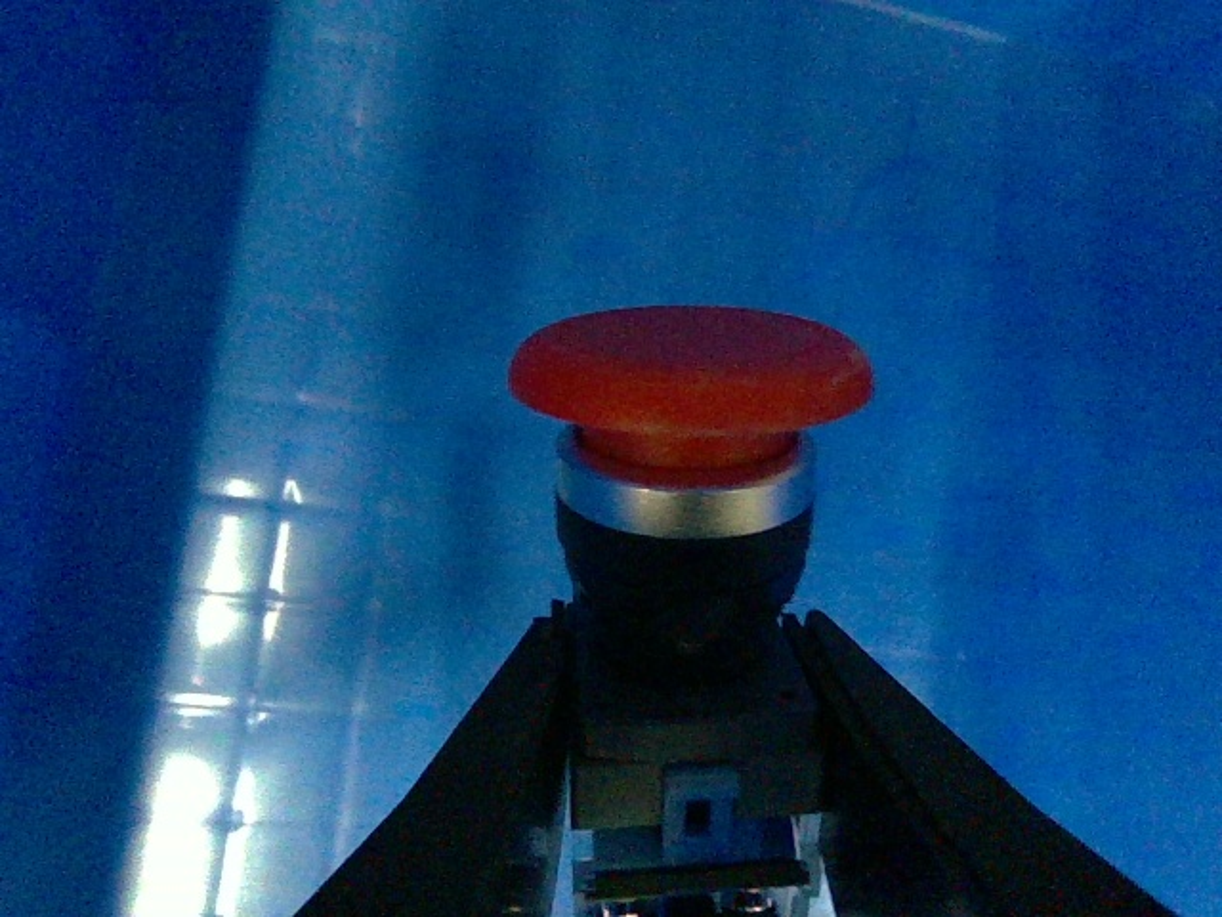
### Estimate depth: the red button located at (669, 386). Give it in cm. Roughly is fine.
It's roughly 7 cm from the lens.

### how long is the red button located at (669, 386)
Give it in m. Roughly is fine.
Estimated 0.04 m.

